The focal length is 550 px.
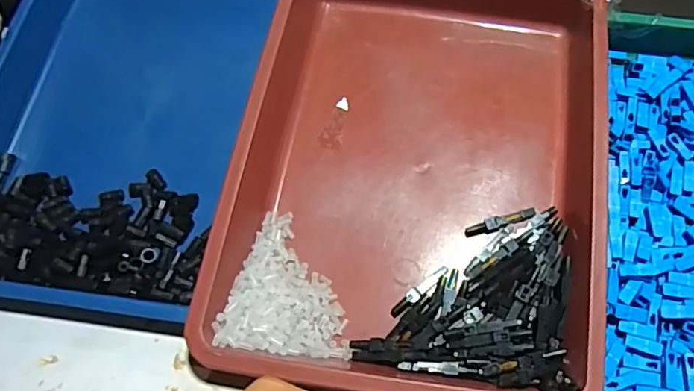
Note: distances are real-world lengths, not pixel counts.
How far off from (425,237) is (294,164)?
121 millimetres

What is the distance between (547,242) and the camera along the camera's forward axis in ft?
1.291

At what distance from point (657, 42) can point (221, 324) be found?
1.362ft

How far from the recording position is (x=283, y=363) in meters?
0.370

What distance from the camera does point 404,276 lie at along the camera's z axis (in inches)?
16.26

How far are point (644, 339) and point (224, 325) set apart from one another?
0.927 feet

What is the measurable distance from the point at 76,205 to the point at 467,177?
0.312 m

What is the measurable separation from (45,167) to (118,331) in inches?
6.37

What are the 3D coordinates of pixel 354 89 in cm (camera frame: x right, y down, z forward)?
(0.8, -9.2, 47.5)

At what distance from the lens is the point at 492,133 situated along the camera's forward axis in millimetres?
450

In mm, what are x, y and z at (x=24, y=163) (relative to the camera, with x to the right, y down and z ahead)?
(-264, -27, 493)

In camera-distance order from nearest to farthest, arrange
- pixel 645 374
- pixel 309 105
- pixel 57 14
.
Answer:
pixel 645 374 → pixel 309 105 → pixel 57 14

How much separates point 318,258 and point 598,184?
21.4cm

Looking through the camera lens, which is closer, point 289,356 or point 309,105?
point 289,356

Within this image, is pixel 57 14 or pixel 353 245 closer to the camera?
pixel 353 245

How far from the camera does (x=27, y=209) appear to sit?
0.467 m

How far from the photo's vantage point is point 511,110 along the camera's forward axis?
0.455m

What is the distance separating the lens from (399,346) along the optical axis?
382 mm

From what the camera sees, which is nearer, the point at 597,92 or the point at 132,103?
the point at 597,92

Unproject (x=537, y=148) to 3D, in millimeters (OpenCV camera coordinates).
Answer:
(157, -39, 437)

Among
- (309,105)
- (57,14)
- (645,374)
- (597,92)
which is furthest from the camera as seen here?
(57,14)

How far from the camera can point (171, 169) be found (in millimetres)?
470

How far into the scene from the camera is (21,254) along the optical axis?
0.453 metres
